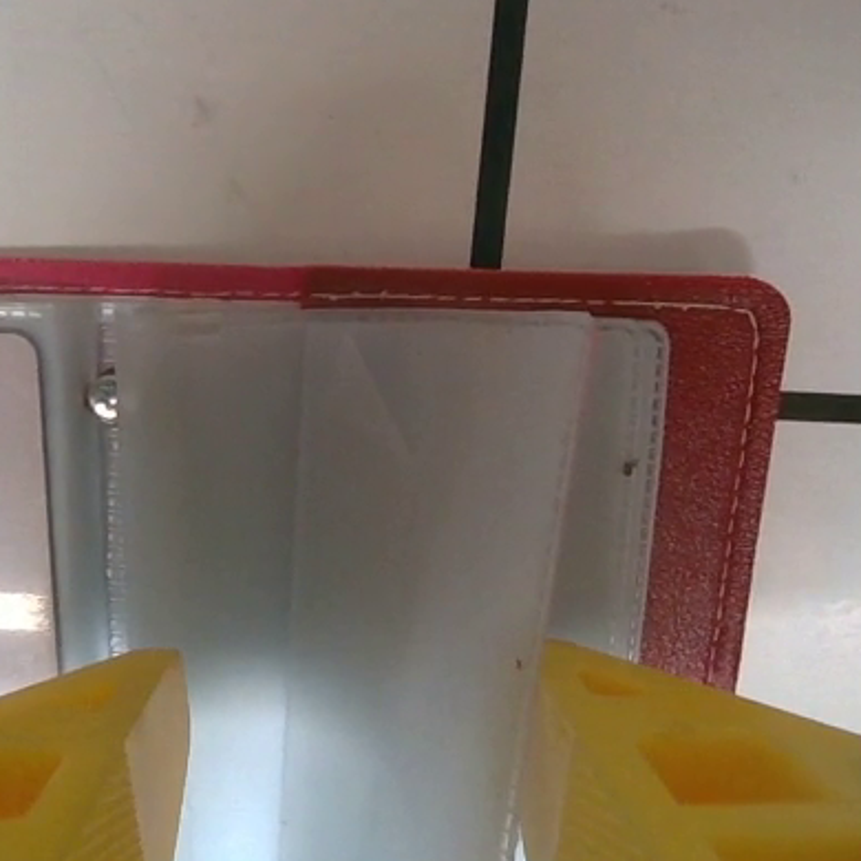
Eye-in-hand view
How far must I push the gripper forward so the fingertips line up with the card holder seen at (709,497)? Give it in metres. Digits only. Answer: 0.022
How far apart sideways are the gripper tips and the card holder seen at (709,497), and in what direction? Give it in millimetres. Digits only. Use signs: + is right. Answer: 45
